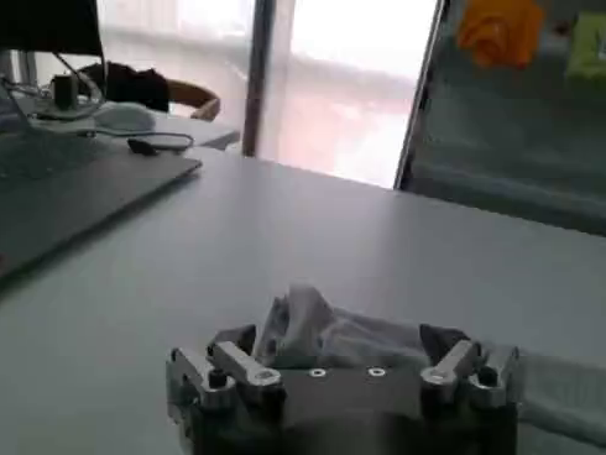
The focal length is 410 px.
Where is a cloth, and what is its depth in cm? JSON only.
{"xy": [502, 22], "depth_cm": 95.4}
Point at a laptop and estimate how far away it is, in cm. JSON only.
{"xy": [21, 186], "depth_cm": 38.3}
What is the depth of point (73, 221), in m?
0.339
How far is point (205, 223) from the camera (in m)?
0.407
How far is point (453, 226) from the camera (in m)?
0.515
